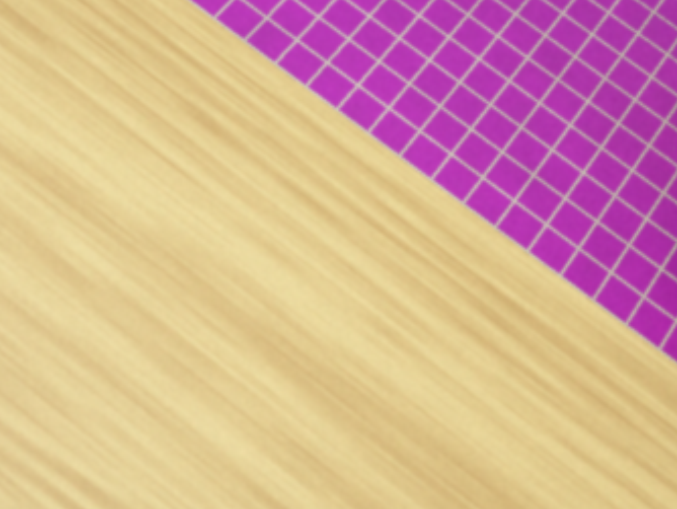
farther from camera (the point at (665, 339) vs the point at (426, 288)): point at (665, 339)
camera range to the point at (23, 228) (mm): 197
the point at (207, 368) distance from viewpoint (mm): 196
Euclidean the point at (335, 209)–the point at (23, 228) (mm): 72
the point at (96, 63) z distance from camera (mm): 219
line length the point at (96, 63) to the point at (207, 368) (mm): 80
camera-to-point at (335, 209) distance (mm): 220
